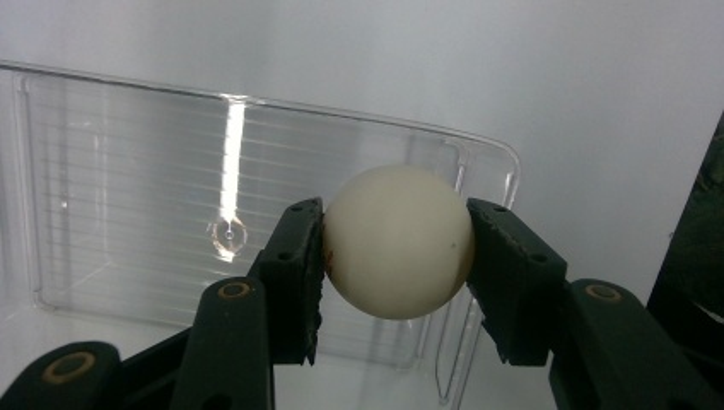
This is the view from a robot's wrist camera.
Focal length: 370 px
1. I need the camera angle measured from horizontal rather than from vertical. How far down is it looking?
About 75°.
